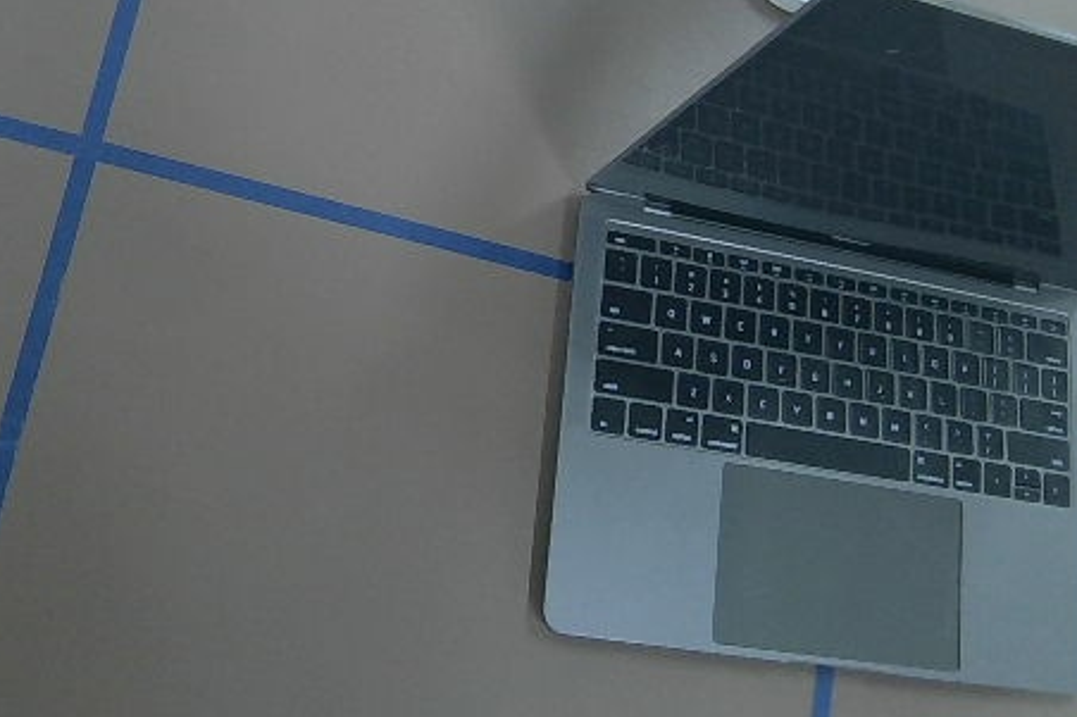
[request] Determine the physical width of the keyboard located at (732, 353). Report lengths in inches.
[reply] Approximately 4 in.
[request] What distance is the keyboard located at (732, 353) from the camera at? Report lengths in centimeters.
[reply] Approximately 56 cm.
